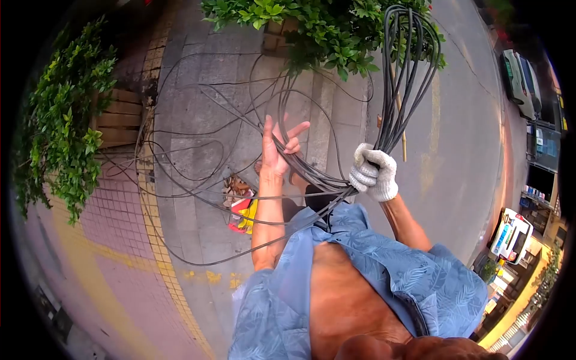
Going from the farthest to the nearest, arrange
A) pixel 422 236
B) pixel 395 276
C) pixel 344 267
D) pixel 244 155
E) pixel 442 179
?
pixel 442 179 > pixel 244 155 > pixel 422 236 > pixel 344 267 > pixel 395 276

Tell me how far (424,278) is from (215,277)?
195.7 centimetres

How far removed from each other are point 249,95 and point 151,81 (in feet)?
3.08

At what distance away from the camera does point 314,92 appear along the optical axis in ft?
4.45

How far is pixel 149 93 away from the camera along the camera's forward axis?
1.08 metres

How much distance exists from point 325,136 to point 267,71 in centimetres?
71.3

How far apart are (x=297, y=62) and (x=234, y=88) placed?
2.481 feet

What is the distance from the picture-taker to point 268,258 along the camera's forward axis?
0.40 metres

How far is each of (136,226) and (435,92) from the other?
12.299 feet

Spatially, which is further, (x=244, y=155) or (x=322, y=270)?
(x=244, y=155)

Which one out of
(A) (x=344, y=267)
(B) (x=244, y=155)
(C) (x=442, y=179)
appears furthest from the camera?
(C) (x=442, y=179)

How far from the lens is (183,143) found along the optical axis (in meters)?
1.24

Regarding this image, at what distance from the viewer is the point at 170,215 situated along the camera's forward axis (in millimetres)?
1400

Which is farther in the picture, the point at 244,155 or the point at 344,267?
the point at 244,155

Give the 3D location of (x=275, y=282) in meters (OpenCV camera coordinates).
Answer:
(-0.029, 0.181, 0.289)

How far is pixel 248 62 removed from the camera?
1197mm

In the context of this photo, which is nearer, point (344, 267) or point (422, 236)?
point (344, 267)

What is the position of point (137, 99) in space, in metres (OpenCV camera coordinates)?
(-1.296, -0.677, 1.028)

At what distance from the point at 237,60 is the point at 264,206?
4.157ft

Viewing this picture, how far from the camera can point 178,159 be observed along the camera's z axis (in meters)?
1.27

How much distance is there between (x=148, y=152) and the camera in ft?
3.96

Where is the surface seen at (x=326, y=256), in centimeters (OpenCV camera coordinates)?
(7.3, 16.2, 36.1)

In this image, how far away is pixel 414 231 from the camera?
14.42 inches
